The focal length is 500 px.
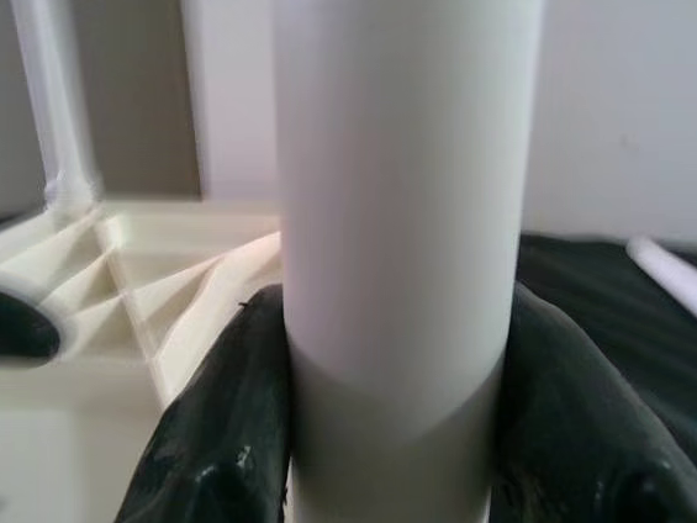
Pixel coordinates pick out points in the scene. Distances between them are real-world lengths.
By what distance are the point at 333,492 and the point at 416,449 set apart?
0.02 m

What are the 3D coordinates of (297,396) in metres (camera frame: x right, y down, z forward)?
(-0.007, 0.020, 0.073)

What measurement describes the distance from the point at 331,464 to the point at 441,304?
30mm

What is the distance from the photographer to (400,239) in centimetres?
6.1

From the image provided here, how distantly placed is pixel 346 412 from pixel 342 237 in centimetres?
2.4

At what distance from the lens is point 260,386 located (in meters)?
0.06

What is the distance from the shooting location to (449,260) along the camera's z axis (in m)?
0.06

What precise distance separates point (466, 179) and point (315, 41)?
2.4 centimetres

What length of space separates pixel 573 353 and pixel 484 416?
15mm

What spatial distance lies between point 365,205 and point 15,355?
17.5 centimetres

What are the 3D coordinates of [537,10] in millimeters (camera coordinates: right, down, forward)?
(23, -31, 61)

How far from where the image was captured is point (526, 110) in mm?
64

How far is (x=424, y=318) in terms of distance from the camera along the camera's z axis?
63 millimetres

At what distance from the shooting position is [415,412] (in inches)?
2.60

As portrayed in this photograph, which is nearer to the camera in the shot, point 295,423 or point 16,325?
point 295,423

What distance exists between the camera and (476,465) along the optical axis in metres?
0.07

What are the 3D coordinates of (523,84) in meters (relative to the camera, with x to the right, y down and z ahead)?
(0.022, -0.022, 0.062)

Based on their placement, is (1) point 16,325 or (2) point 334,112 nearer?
(2) point 334,112

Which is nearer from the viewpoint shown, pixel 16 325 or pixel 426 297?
pixel 426 297

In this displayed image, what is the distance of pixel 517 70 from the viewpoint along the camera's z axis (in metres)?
0.06

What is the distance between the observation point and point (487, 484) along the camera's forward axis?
0.254 feet
